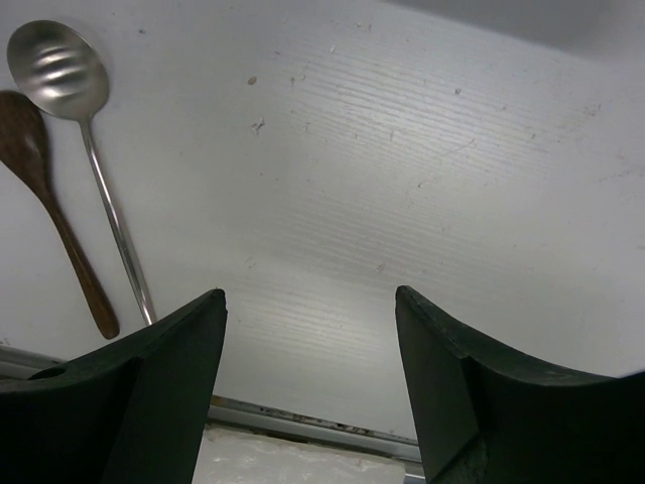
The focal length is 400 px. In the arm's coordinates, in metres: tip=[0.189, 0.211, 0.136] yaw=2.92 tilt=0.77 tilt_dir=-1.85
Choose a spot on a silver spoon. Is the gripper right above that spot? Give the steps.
Silver spoon: pixel (56, 68)
Going straight down, the gripper lands at: (307, 256)
Offset right in the picture ≈ -0.135 m
Offset up in the picture ≈ 0.110 m
Picture right, in the arm's axes = (cos(yaw), sin(yaw)) = (cos(2.92), sin(2.92)) = (-0.976, 0.220)
Picture up, in the arm's axes = (-sin(yaw), cos(yaw)) = (-0.220, -0.976)
Move = offset right × picture right + offset up × picture up = -0.135 × (-0.976, 0.220) + 0.110 × (-0.220, -0.976) = (0.108, -0.137) m
Goal = tip + move = (0.189, 0.211) + (0.108, -0.137) = (0.297, 0.074) m
Distance to move = √(0.108² + (-0.137)²) = 0.174 m
Lined up (within 0.02 m)? 0.174 ≥ 0.02, so no
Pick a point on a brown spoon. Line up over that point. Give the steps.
Brown spoon: pixel (23, 131)
Going straight down, the gripper lands at: (307, 256)
Offset right in the picture ≈ -0.162 m
Offset up in the picture ≈ 0.078 m
Picture right, in the arm's axes = (cos(yaw), sin(yaw)) = (cos(2.92), sin(2.92)) = (-0.976, 0.220)
Picture up, in the arm's axes = (-sin(yaw), cos(yaw)) = (-0.220, -0.976)
Move = offset right × picture right + offset up × picture up = -0.162 × (-0.976, 0.220) + 0.078 × (-0.220, -0.976) = (0.141, -0.112) m
Goal = tip + move = (0.189, 0.211) + (0.141, -0.112) = (0.330, 0.099) m
Distance to move = √(0.141² + (-0.112)²) = 0.180 m
Already lined up (within 0.02 m)? 0.180 ≥ 0.02, so no
